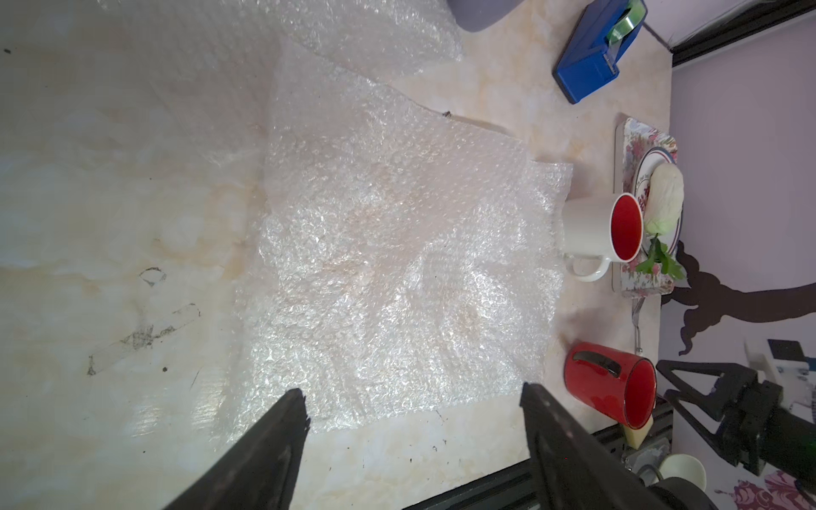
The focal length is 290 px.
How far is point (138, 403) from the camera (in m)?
0.202
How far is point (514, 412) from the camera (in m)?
0.382
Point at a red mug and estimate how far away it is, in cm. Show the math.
Location: (610, 379)
Edge pixels: (600, 411), (620, 351)
Size in the image = sqrt((620 - 600)**2 + (411 - 351)**2) = 63 px
Actual size ~ 8.2 cm
Depth = focal length * actual size / size in the image = 290 * 8.2 / 63 = 37.7 cm
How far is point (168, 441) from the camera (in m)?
0.210
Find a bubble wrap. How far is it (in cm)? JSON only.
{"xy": [400, 287], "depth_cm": 29.7}
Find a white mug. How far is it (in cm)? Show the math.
Location: (602, 220)
Edge pixels: (599, 196), (606, 271)
Size in the image = sqrt((606 - 599)**2 + (271 - 196)**2) = 75 px
Actual size ~ 9.2 cm
Depth = focal length * actual size / size in the image = 290 * 9.2 / 75 = 35.6 cm
